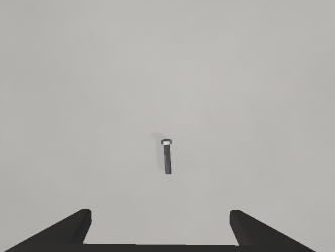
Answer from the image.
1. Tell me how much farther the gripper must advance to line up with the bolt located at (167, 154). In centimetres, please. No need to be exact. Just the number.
11
